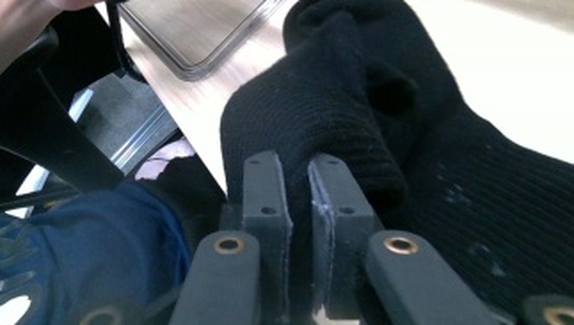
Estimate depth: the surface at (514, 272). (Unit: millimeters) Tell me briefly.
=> 147mm, roughly.
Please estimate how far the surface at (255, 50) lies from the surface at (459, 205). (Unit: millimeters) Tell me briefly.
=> Roughly 186mm.
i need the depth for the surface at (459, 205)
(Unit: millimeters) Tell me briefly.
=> 163mm.
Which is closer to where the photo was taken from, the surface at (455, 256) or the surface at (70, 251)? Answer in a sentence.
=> I'd say the surface at (455, 256).
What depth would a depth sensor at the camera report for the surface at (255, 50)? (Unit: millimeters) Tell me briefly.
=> Close to 287mm.
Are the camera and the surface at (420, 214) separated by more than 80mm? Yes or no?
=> Yes.
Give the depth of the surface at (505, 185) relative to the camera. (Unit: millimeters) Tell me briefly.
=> 159mm.
